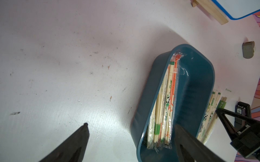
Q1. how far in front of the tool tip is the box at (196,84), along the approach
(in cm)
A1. 16.3

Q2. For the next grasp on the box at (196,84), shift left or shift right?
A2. right

